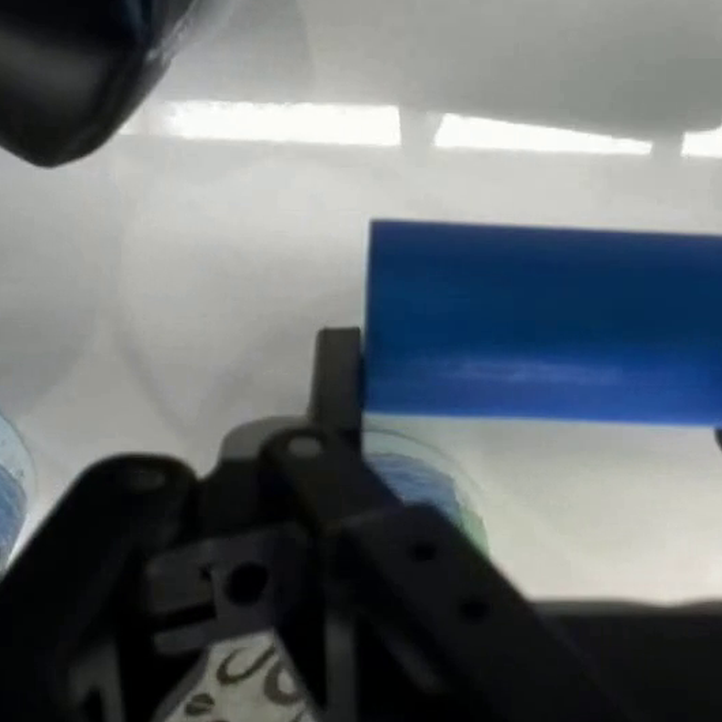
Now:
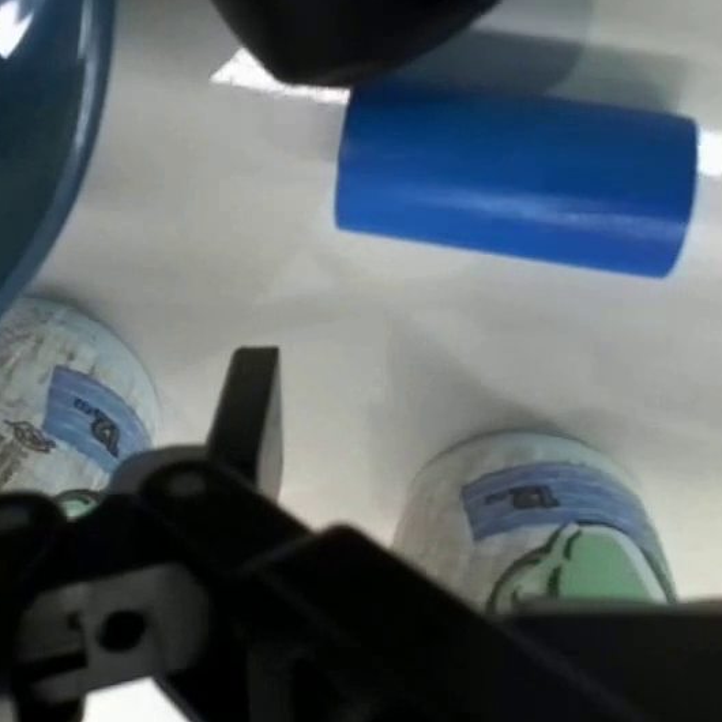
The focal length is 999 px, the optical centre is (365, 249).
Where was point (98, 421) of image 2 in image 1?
out of view
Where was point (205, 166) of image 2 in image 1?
[9, 236]
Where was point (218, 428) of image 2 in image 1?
on the gripper
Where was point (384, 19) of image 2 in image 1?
[16, 104]
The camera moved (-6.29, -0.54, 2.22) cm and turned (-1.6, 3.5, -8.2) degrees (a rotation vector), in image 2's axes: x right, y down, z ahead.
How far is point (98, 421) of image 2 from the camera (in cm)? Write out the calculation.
In image 1: out of view, so can't triangulate
Depth ≈ 20.7 cm
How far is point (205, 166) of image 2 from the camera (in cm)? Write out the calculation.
In image 1: (9, 236)
Lens distortion: small
Without the rotation = (9, 236) rotated by (1.6, -3.5, 8.2) degrees = (-54, 151)
Parallax in x = -54 - 205 = -259 px
Pixels from centre = -54 - 365 = -419 px
Depth = (focal length · move right - pixels from centre · move ahead) / parallax = (999 · (-6.29) - (-419) · 2.22) / (-259) = (-6283.71 - (-930.18)) / (-259) = -5353.53 / (-259) = 20.7 cm
